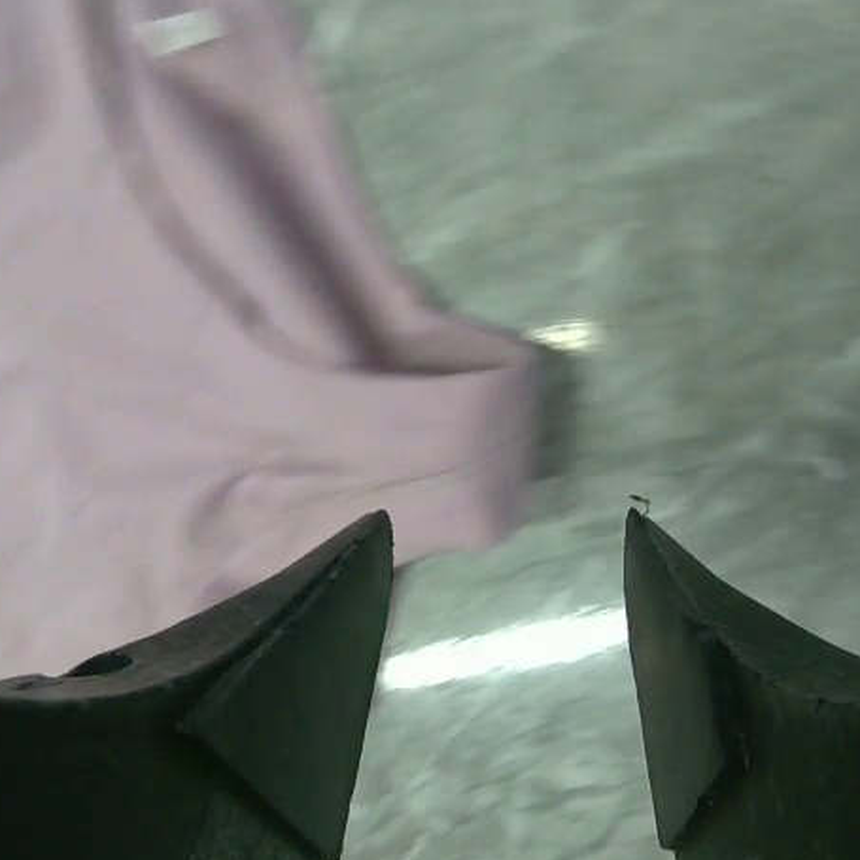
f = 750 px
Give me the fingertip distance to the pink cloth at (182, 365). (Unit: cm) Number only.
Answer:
16.9
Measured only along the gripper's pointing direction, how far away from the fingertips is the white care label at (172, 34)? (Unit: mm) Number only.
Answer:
178
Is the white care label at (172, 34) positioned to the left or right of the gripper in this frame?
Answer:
left
